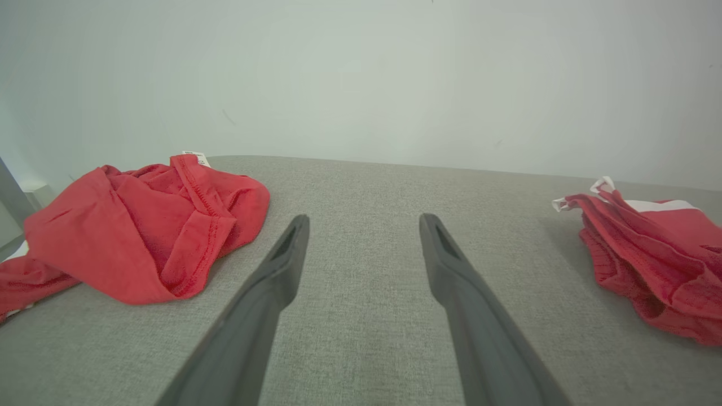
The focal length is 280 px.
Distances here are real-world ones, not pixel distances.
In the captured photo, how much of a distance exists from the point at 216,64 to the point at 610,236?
66.3 cm

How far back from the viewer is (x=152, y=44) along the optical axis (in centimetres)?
51.8

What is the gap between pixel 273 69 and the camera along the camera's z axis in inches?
21.01

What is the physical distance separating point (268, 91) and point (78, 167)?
0.546 m

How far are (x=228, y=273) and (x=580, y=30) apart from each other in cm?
68.9

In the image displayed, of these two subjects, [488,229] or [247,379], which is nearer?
[247,379]

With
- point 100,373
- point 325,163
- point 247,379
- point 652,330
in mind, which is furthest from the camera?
point 325,163

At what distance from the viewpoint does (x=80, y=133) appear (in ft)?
2.000

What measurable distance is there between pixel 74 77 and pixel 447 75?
30.74 inches

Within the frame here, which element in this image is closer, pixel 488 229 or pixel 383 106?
pixel 488 229

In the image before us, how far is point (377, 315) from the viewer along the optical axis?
0.204m

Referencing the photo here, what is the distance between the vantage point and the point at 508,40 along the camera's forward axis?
493mm

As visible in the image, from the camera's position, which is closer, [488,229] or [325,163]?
[488,229]

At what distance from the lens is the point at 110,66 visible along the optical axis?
1.765 feet

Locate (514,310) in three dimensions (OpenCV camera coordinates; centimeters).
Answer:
(11.8, 7.4, 20.9)

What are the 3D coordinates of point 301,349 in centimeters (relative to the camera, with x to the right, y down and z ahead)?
(-4.0, 9.1, 18.3)

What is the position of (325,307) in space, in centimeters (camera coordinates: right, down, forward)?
(-2.8, 7.0, 20.8)

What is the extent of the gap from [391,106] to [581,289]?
1.498ft

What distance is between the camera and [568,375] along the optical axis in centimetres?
17.4

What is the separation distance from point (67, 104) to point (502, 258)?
0.904 metres

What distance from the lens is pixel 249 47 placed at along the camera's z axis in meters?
0.516

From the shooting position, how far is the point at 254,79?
54.4cm

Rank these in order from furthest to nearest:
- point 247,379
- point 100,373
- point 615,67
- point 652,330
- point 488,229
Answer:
point 615,67, point 488,229, point 652,330, point 100,373, point 247,379
